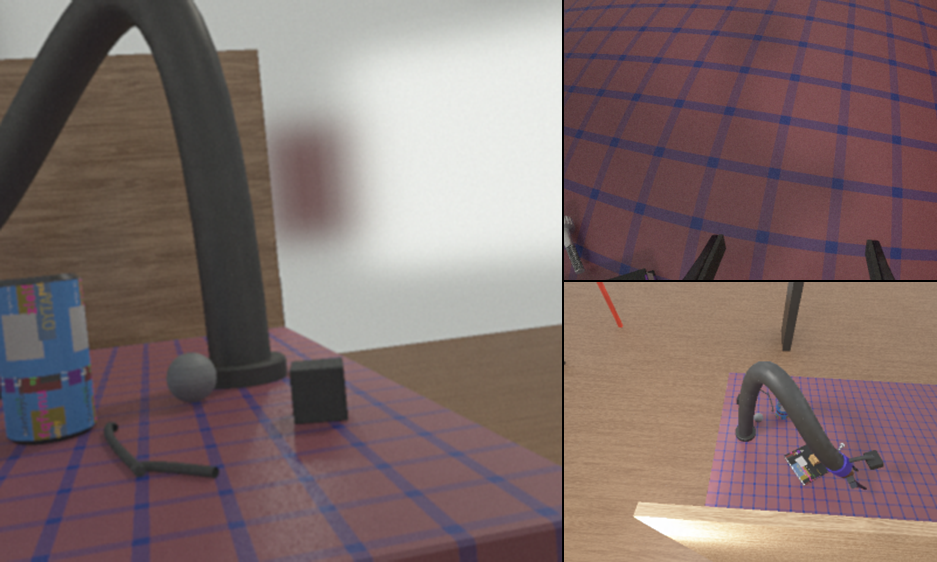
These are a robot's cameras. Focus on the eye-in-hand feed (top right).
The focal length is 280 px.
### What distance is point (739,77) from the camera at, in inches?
Roughly 9.3 in

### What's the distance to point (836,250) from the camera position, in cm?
Roughly 16.1 cm

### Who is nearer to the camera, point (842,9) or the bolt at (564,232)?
The bolt at (564,232)

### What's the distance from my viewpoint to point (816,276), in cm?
Roughly 15.4 cm

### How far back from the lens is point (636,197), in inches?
Roughly 7.5 in

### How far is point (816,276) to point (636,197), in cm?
Roughly 13.4 cm

